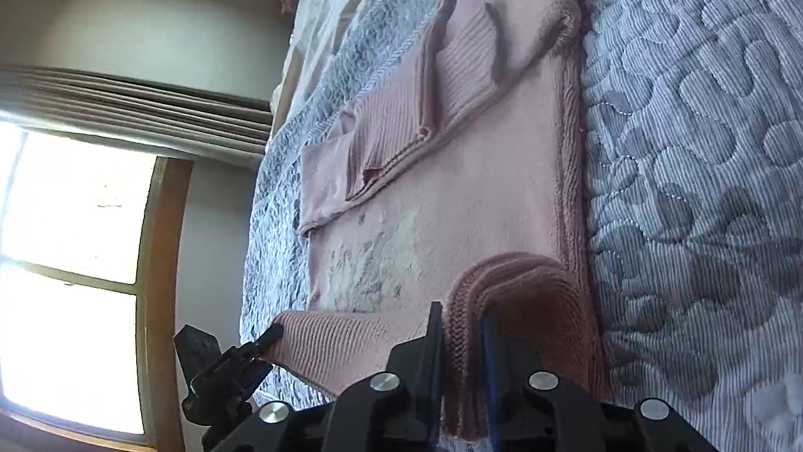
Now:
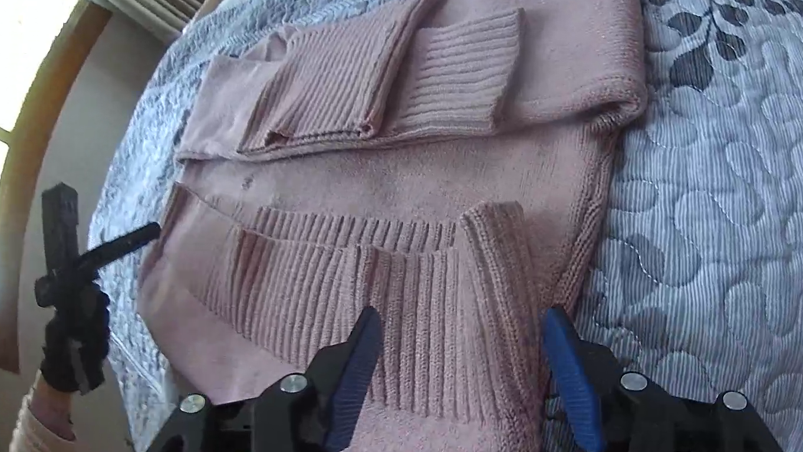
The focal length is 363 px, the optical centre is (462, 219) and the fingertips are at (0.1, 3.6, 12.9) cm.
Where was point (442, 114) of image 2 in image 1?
[467, 95]
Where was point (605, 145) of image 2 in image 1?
[569, 54]
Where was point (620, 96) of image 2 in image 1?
[555, 16]
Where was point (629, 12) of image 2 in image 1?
out of view
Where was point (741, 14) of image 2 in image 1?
out of view
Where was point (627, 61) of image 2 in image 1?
out of view
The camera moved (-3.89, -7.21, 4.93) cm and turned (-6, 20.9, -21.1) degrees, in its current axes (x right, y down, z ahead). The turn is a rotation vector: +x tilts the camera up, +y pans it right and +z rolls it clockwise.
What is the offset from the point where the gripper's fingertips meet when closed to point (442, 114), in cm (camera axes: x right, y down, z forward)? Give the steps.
Match in image 1: (467, 95)
Lens distortion: small
With the camera's turn undone = (467, 95) rotated by (6, -20.9, 21.1) degrees = (387, 31)
Parallax in y = 31 - 114 = -83 px
Pixels from centre = 31 - 219 = -188 px
Depth = (focal length * move down - pixels from centre * move ahead) / parallax = (363 * (-7.21) - (-188) * 4.93) / (-83) = (-2617.23 - (-926.84)) / (-83) = -1690.39 / (-83) = 20.4 cm
Right of the camera: about -1.1 cm
Down from the camera: about -6.1 cm
Offset = (right, down, depth) - fingertips = (-1.1, -6.1, 20.4) - (0.1, 3.6, 12.9) = (-1.2, -9.7, 7.5) cm
Is that point where the fingertips would close? no
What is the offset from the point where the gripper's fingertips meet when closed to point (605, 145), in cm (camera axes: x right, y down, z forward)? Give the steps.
Match in image 1: (569, 54)
Lens distortion: too large to triangulate
Depth by eye: about 15.5 cm
Right of the camera: about 6.6 cm
Down from the camera: about -3.4 cm
Offset = (right, down, depth) - fingertips = (6.6, -3.4, 15.5) - (0.1, 3.6, 12.9) = (6.5, -7.0, 2.6) cm
Is that point where the fingertips would close? no
